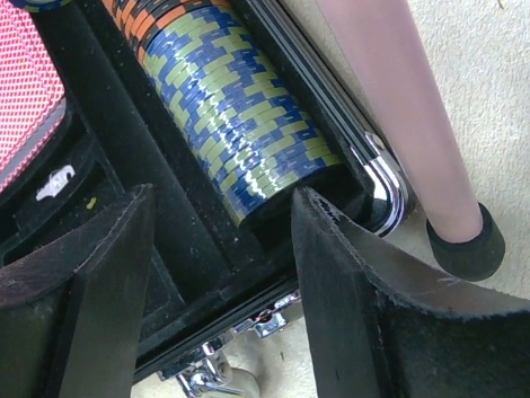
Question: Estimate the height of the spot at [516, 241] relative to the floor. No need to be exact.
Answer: 0 centimeters

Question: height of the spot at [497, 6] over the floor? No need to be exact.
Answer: 0 centimeters

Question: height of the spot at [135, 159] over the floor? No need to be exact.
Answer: 2 centimeters

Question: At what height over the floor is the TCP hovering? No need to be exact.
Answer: 5 centimeters

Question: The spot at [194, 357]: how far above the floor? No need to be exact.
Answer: 4 centimeters

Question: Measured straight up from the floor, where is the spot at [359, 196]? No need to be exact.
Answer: 4 centimeters

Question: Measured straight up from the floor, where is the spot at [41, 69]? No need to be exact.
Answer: 3 centimeters

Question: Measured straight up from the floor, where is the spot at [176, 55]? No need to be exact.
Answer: 5 centimeters

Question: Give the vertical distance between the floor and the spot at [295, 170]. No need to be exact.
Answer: 4 centimeters

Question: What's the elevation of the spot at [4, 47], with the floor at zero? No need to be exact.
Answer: 3 centimeters

